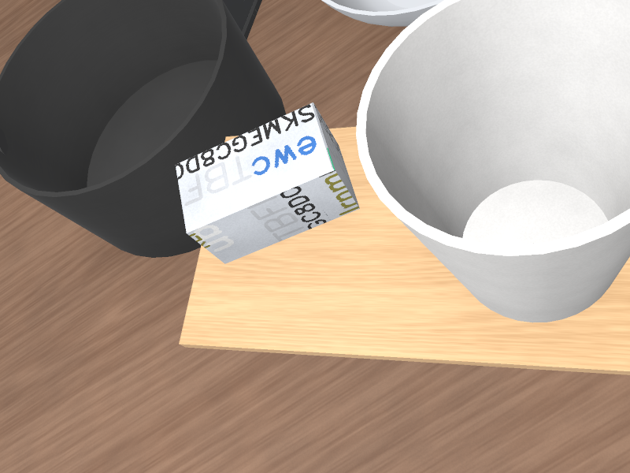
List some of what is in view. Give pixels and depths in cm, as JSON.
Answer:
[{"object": "pot", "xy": [123, 108], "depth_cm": 49.8}]

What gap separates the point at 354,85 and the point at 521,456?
25.4 centimetres

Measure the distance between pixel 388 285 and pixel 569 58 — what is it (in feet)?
0.381

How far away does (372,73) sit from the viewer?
7.66 inches

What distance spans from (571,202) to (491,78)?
2.75 inches

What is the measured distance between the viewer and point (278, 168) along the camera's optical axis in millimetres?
273

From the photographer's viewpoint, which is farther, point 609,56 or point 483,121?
point 483,121

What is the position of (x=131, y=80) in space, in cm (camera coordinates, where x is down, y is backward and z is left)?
(-12.1, -49.1, 14.2)

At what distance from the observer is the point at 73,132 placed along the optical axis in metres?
0.471

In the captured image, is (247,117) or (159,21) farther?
(159,21)

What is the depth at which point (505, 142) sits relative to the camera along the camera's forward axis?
0.248m

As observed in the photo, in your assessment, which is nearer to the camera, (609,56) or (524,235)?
(609,56)

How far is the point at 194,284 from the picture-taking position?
1.019 ft

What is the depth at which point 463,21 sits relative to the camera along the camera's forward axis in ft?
0.658

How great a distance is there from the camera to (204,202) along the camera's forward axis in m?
0.280

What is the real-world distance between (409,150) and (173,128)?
0.291 metres

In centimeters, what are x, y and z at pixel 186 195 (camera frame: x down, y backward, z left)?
(-1.9, -28.5, 5.8)

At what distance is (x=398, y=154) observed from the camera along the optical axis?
0.210 m
